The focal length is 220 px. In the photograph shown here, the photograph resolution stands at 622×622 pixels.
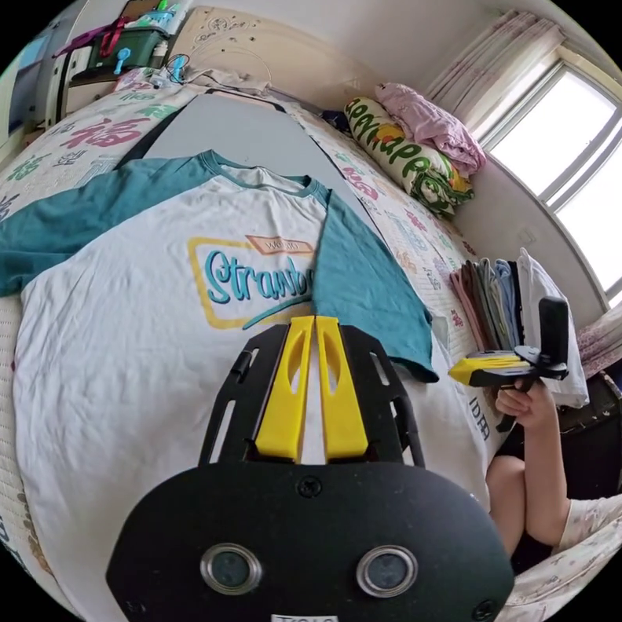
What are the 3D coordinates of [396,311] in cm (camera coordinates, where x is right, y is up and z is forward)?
(31.4, -0.1, 77.7)

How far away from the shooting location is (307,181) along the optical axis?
0.989 m

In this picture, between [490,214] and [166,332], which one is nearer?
[166,332]

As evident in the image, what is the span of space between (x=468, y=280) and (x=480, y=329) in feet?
1.195

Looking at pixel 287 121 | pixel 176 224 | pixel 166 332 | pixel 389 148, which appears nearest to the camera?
pixel 166 332

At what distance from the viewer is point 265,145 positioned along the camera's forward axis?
43.01 inches

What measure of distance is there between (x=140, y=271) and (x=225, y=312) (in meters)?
0.228

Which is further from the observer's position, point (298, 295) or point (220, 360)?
point (298, 295)

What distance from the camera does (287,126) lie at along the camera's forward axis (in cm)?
160.2

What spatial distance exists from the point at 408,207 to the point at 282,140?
4.728 feet

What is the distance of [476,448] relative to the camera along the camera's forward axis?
2.073 ft

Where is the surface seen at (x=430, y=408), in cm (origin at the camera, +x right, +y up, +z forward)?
(38.7, -31.5, 61.6)

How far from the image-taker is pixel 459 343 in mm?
1029

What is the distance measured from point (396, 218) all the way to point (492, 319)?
983 millimetres

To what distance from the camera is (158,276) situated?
43.6cm

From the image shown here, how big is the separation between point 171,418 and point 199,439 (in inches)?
2.40

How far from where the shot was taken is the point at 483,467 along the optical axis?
1.970ft

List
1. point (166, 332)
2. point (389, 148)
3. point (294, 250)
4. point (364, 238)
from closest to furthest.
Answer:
point (166, 332) < point (294, 250) < point (364, 238) < point (389, 148)

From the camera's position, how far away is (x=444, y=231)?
2477 mm

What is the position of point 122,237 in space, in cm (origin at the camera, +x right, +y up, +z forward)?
(-48.0, 18.9, 42.7)

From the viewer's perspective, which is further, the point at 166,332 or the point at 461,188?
the point at 461,188

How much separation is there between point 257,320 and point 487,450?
3.794 feet

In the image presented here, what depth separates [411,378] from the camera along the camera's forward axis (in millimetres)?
645
